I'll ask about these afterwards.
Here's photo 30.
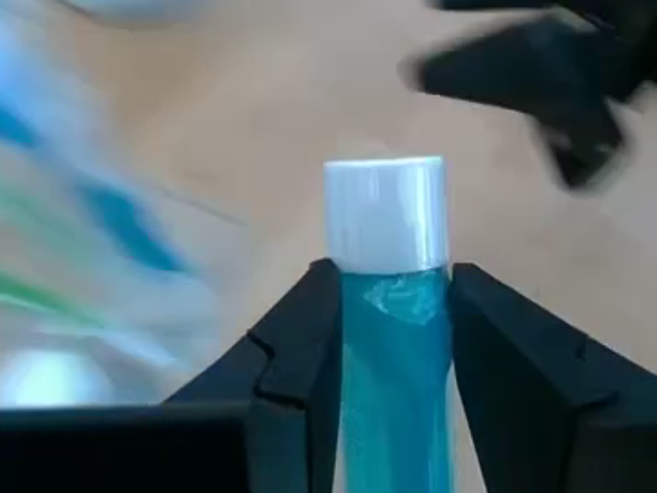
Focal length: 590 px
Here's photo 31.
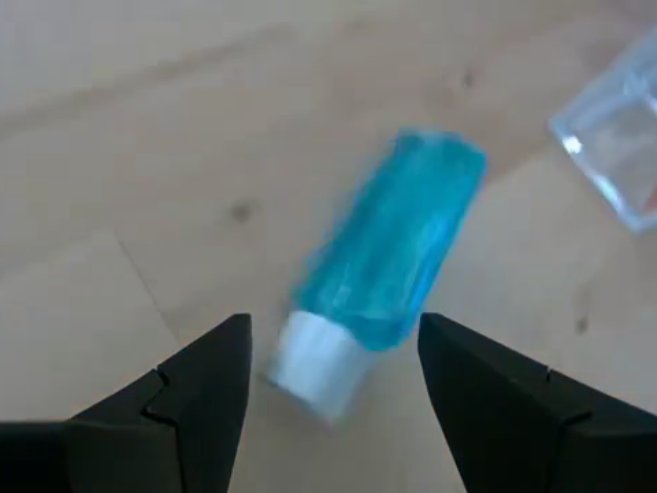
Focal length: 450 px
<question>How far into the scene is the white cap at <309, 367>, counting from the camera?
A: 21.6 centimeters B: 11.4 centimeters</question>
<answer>B</answer>
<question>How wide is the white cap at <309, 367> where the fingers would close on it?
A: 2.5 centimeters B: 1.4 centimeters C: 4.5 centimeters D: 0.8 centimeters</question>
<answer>A</answer>
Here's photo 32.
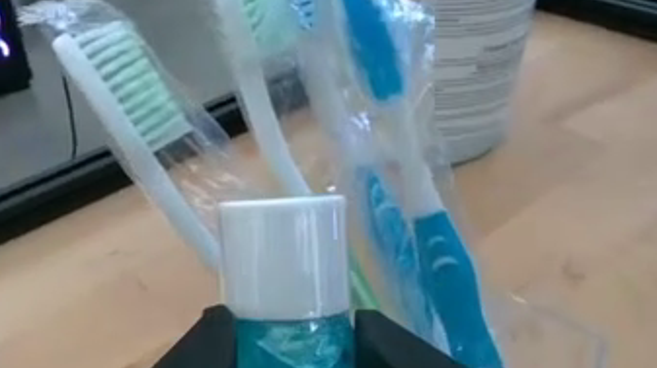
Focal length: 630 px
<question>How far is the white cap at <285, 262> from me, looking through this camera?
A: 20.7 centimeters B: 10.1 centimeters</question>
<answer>B</answer>
